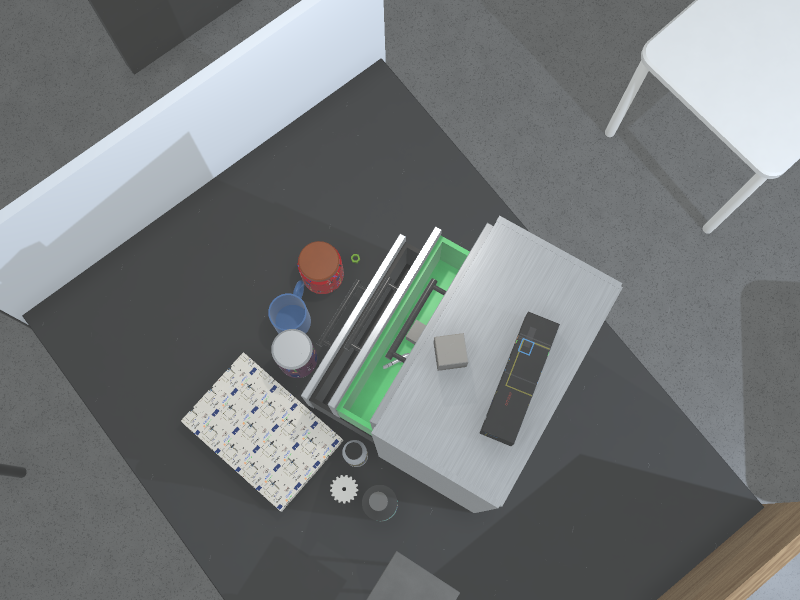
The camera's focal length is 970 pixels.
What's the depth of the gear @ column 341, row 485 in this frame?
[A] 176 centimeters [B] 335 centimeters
[A] 176 centimeters

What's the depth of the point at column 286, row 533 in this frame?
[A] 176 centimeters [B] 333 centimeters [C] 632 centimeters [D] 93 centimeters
[A] 176 centimeters

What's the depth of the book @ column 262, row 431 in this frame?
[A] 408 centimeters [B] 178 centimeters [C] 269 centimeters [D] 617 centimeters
[B] 178 centimeters

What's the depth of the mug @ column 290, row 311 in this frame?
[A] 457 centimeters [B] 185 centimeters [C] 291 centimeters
[B] 185 centimeters

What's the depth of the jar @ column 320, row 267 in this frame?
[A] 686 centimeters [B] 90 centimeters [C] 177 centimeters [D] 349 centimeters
[C] 177 centimeters

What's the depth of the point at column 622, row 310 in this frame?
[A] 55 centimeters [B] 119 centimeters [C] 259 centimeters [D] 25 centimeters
[C] 259 centimeters

